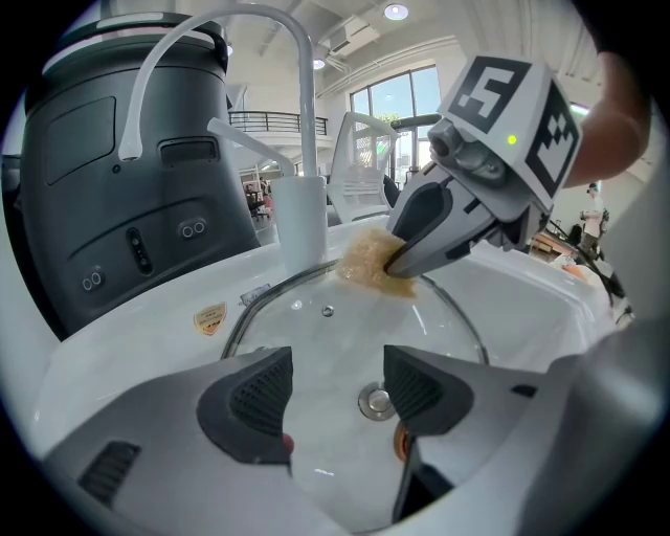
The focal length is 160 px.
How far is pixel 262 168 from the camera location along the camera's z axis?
4.73 meters

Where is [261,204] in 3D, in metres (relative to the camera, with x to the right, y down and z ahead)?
(-2.226, -1.870, 4.141)

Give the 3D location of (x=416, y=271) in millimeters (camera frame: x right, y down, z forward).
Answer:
(73, 3, 136)

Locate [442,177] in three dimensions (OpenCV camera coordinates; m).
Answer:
(0.093, -0.081, 0.112)

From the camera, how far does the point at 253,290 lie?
17.1 cm

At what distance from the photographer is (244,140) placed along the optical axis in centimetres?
9.5

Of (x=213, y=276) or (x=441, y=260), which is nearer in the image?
(x=441, y=260)

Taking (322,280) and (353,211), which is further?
(353,211)

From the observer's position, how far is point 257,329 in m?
0.13

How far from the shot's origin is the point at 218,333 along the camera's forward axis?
0.393 feet

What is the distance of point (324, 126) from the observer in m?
4.93

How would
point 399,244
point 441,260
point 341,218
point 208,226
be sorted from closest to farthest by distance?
point 441,260
point 399,244
point 208,226
point 341,218

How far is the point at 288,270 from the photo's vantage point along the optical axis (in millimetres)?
173

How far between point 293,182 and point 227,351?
152 mm

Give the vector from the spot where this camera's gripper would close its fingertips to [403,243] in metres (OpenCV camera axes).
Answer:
(0.054, -0.077, 0.030)

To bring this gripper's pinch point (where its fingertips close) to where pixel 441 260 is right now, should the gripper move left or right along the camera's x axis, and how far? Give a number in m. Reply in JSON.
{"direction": "right", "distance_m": 0.077}

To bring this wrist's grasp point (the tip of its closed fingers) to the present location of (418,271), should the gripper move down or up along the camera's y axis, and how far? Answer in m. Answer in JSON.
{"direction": "up", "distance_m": 0.050}

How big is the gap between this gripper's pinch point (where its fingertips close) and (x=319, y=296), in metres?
0.07

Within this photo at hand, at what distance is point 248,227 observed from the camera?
15.31 inches

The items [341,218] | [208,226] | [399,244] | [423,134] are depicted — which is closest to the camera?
[399,244]

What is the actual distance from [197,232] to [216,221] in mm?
51

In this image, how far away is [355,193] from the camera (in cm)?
80.4

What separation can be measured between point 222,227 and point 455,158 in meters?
0.42

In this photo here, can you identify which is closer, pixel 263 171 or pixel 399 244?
pixel 399 244

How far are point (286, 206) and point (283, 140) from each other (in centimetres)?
653.7

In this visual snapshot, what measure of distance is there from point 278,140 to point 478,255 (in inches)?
258.18

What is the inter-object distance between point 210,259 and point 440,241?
1.342 ft
